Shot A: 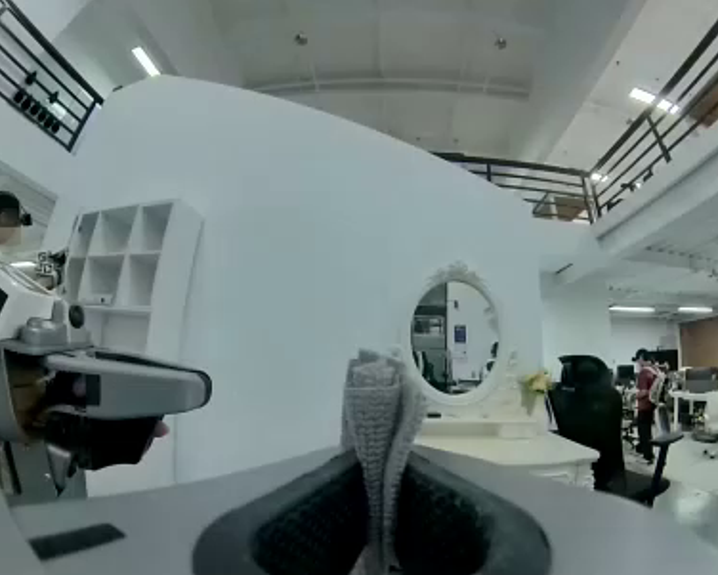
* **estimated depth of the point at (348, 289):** 4.9 feet
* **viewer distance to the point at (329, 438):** 4.3 feet
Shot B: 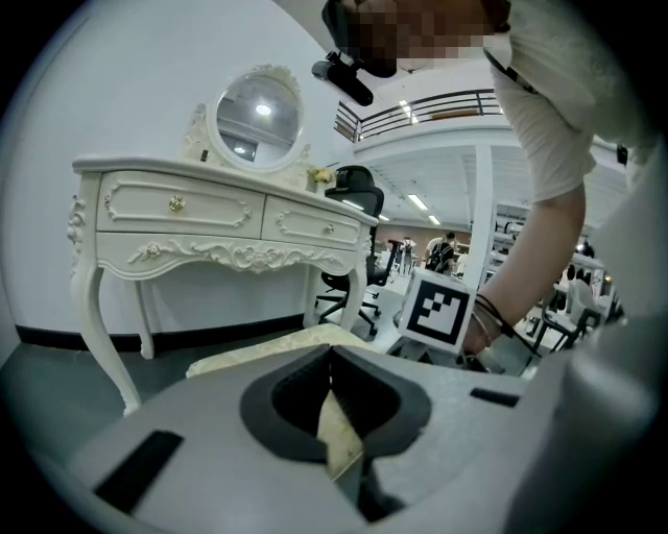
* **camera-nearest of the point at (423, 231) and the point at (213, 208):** the point at (213, 208)
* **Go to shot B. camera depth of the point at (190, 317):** 2.0 feet
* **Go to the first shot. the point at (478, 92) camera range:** 14.7 feet
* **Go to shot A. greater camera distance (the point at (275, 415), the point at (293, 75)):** the point at (293, 75)
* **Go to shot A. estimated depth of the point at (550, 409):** 4.1 feet
